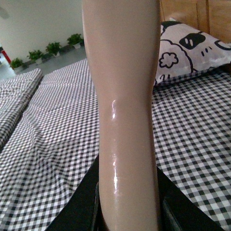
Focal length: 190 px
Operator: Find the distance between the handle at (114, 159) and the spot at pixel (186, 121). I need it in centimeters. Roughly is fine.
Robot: About 58 centimeters.
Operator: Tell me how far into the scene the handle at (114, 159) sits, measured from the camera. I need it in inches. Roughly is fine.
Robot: About 3 inches.
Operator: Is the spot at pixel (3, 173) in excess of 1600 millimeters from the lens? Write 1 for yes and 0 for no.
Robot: 0
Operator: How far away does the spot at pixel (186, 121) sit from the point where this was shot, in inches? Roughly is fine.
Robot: About 24 inches.
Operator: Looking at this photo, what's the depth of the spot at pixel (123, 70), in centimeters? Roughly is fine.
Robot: About 9 centimeters.
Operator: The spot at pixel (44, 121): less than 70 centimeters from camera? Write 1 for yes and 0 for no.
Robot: 0
